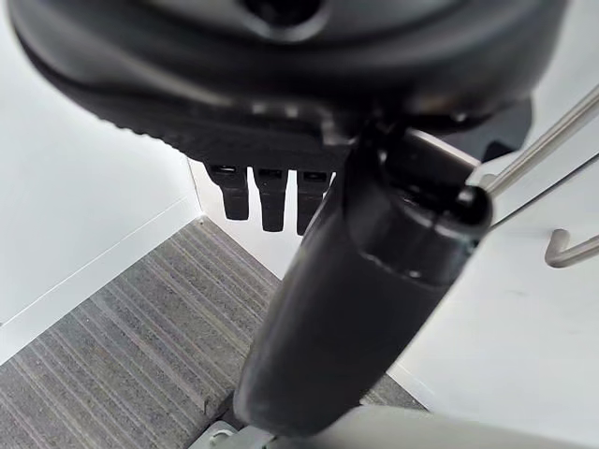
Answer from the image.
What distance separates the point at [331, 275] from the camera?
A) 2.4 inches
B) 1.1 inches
A) 2.4 inches

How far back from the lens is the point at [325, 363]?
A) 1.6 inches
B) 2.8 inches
B) 2.8 inches

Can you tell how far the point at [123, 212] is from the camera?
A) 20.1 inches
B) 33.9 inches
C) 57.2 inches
A) 20.1 inches

